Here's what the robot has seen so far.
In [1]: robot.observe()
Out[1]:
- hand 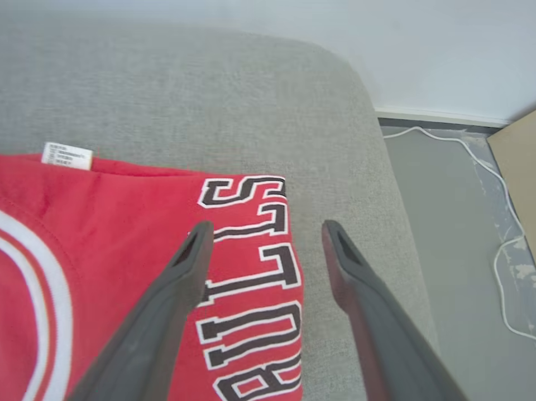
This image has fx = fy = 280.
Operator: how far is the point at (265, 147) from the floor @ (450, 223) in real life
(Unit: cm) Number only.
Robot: 65.6
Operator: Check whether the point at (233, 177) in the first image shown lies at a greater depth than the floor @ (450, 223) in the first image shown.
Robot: Nope.
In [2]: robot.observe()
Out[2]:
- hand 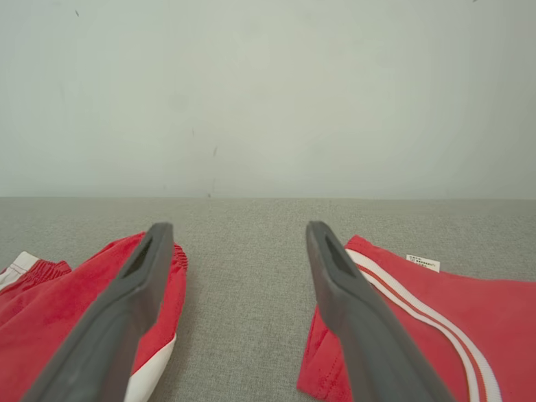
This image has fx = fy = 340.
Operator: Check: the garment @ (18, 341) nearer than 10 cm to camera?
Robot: Nope.
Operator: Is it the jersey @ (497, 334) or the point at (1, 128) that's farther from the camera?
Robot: point at (1, 128)
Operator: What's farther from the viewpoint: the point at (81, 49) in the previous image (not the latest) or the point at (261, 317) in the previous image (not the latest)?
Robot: point at (81, 49) in the previous image (not the latest)
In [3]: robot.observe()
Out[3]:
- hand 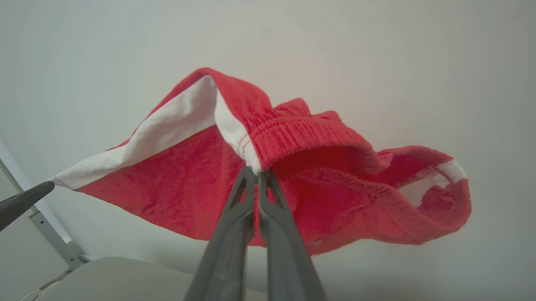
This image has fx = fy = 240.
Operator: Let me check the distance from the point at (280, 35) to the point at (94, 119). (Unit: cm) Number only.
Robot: 48.6
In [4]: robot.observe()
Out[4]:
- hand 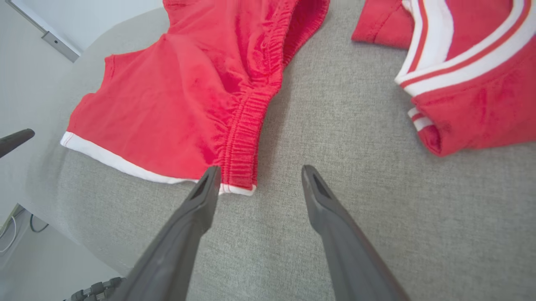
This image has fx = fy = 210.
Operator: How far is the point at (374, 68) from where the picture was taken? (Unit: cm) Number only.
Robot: 14.5
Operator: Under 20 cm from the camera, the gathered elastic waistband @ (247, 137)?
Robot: Yep.
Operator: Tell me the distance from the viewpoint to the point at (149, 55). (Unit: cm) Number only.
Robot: 25.4
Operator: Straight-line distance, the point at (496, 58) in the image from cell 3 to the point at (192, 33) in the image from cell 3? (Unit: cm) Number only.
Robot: 36.2
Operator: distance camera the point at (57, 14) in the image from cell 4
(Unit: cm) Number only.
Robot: 75.1
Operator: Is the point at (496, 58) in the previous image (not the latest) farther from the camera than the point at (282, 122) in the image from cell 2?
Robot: Nope.
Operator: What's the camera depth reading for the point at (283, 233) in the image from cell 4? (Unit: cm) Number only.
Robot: 12.3
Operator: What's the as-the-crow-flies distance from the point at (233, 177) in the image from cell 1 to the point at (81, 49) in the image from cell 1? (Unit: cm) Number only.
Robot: 16.6
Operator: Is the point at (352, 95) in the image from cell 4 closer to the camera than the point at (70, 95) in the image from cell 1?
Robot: Yep.
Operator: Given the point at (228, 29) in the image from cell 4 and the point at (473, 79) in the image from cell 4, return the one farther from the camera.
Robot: point at (228, 29) in the image from cell 4
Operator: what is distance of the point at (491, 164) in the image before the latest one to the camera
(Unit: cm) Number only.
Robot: 25.4
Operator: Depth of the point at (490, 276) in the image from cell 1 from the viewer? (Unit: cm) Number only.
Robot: 66.0
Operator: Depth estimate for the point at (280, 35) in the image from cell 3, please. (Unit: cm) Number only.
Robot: 29.3
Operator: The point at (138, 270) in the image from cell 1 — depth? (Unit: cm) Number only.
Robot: 14.4
